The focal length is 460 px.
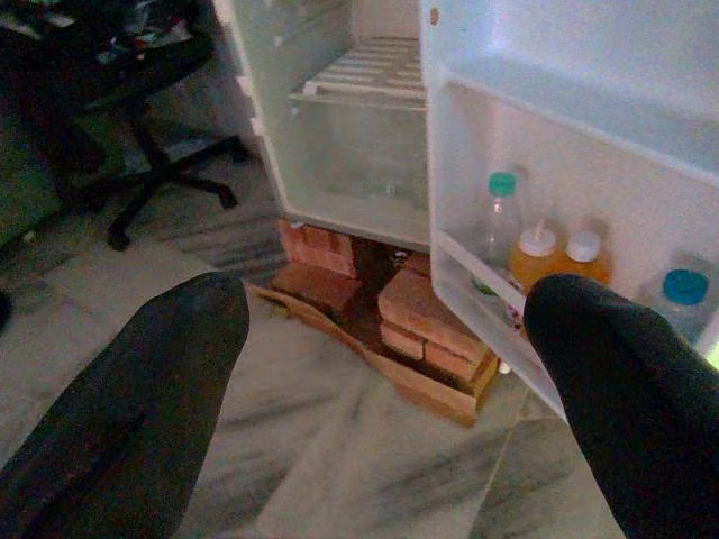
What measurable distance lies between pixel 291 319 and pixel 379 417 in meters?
0.29

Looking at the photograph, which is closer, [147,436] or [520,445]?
[147,436]

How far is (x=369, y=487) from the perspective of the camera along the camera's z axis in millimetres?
731

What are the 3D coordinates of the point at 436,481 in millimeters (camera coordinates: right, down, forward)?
(116, 332, 722)

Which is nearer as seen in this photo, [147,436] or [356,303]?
[147,436]

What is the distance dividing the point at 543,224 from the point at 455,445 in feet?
1.46

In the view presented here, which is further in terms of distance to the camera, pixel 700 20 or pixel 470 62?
pixel 470 62

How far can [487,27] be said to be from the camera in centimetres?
41.2

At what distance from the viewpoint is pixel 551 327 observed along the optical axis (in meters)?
0.09

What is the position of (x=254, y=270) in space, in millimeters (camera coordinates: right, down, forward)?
(-270, -3, 1130)

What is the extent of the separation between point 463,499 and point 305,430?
28.8 centimetres

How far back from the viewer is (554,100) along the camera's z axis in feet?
1.13

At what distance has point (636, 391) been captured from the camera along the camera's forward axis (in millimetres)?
66

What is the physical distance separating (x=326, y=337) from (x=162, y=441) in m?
0.88

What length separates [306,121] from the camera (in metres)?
0.86

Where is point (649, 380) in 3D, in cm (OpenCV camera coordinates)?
(4.0, 1.5, 6.4)

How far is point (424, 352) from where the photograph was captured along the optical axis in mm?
778

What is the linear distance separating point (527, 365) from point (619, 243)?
0.584 ft

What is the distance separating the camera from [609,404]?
0.07 metres

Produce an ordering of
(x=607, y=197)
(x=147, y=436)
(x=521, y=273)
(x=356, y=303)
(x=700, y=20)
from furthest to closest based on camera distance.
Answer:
(x=356, y=303) > (x=521, y=273) > (x=607, y=197) > (x=700, y=20) > (x=147, y=436)

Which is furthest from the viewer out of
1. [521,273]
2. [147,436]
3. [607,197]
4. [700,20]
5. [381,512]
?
[381,512]

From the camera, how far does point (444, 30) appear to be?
15.83 inches

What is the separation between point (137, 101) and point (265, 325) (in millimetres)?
607
